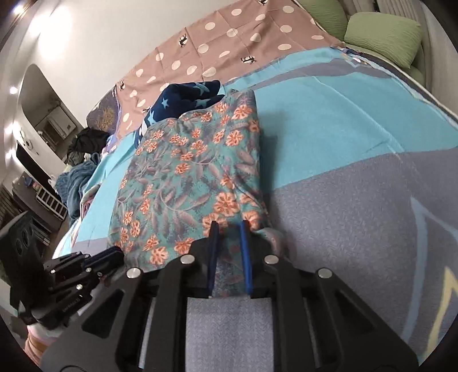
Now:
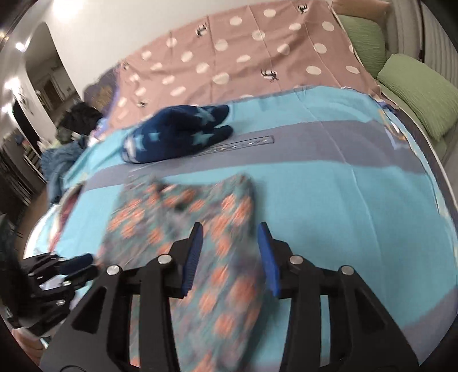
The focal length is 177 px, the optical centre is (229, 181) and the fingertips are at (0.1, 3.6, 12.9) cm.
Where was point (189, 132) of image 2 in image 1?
[191, 99]
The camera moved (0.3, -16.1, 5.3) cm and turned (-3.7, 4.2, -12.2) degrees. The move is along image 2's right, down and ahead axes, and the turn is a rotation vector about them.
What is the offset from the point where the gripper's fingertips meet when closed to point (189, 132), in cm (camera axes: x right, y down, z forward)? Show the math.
In image 1: (191, 99)
Lens distortion: too large to triangulate
Depth ≈ 34.0 cm
Right of the camera ≈ -8.2 cm
Down from the camera ≈ -10.0 cm
Offset = (right, down, depth) - fingertips = (-8.2, -10.0, 34.0) - (0.1, 3.6, 12.9) = (-8.3, -13.6, 21.1) cm
Between the fingers? no
